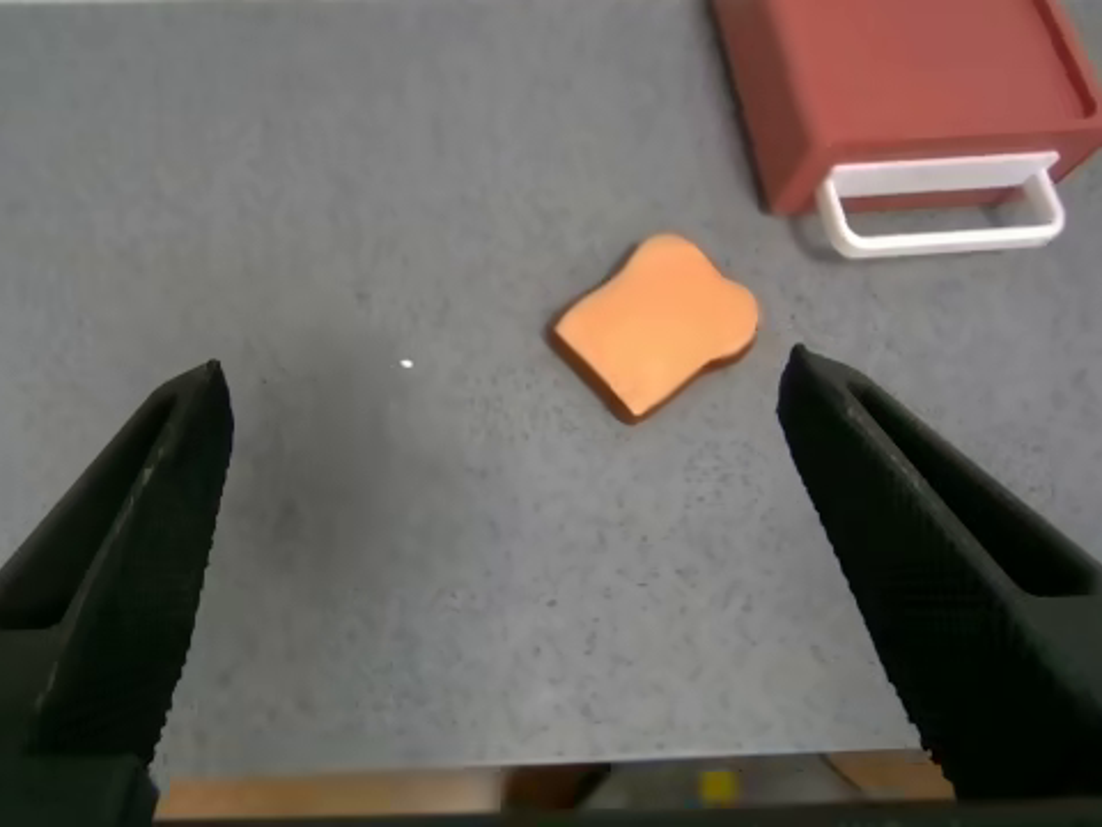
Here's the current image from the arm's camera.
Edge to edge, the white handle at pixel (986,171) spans 6 cm.
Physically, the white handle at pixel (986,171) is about 15 cm in length.
